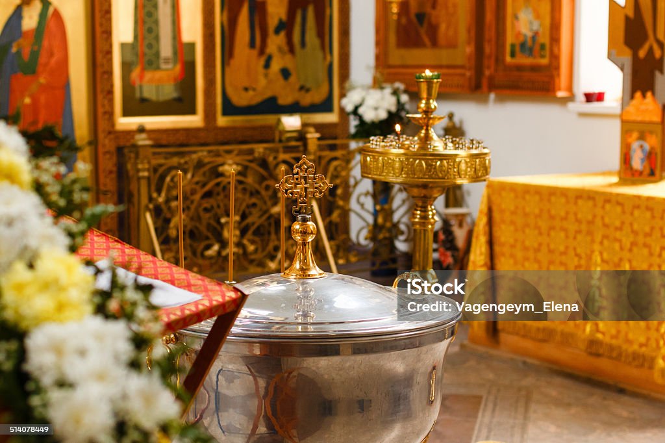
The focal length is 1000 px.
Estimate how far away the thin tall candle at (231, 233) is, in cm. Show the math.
Endpoints: (232, 168), (230, 284)
Actual size ≈ 27.0 cm
Size in pixels = sqrt((232 - 230)^2 + (284 - 168)^2) = 116 px
Depth = focal length * actual size / size in pixels = 1000 * 27.0 / 116 = 232.8 cm
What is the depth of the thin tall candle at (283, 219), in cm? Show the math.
Endpoints: (282, 166), (282, 272)
Actual size ≈ 27.4 cm
Size in pixels = 272 - 166 = 106 px
Depth = focal length * actual size / size in pixels = 1000 * 27.4 / 106 = 258.5 cm
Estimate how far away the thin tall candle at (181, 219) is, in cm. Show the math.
Endpoints: (179, 170), (181, 267)
Actual size ≈ 23.5 cm
Size in pixels = sqrt((181 - 179)^2 + (267 - 170)^2) = 97 px
Depth = focal length * actual size / size in pixels = 1000 * 23.5 / 97 = 242.3 cm
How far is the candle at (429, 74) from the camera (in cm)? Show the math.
Endpoints: (415, 75), (440, 74)
Actual size ≈ 9.6 cm
Size in pixels = sqrt((440 - 415)^2 + (75 - 74)^2) = 25 px
Depth = focal length * actual size / size in pixels = 1000 * 9.6 / 25 = 384.0 cm
